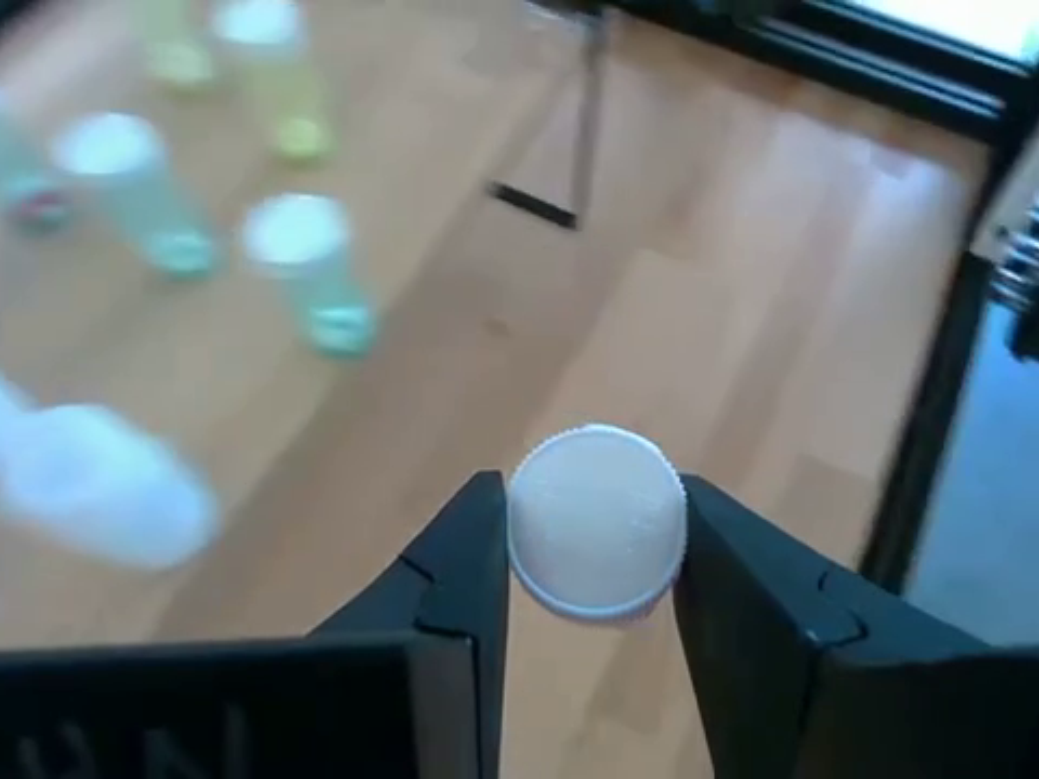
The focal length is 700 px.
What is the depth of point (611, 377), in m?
0.419
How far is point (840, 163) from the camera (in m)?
0.498
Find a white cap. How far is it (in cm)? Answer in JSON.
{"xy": [598, 496], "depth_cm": 9.9}
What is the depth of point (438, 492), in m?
0.386
